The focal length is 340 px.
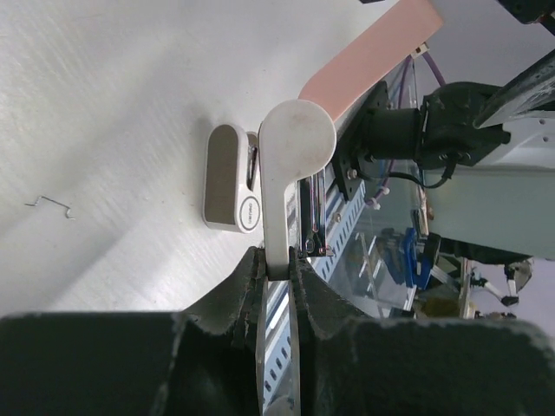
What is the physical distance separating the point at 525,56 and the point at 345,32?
399mm

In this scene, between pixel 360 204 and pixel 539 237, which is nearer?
pixel 360 204

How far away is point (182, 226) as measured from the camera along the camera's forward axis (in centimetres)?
19.8

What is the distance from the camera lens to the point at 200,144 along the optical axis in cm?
20.5

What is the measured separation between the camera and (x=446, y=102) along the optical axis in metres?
0.36

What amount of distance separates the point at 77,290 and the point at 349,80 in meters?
0.14

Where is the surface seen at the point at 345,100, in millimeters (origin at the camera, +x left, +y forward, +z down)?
(-23, 116, -38)

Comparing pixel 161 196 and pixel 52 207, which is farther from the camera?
pixel 161 196

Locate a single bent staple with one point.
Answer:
[55,203]

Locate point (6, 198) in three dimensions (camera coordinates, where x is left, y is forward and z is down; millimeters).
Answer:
(101, 126, -5)

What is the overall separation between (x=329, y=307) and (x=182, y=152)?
14.3 centimetres

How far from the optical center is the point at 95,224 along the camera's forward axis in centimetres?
15.5

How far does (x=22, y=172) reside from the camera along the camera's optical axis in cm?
12.9

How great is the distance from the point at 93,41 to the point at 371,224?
1.436ft

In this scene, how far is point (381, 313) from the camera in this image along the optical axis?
23.63 inches

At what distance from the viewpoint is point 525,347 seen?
0.03 m

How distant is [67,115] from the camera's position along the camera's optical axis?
0.462 ft

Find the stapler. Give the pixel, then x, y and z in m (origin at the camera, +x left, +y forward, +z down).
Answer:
(224, 180), at (0.032, 0.201, -0.018)

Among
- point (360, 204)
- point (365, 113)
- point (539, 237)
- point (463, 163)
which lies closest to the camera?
point (463, 163)
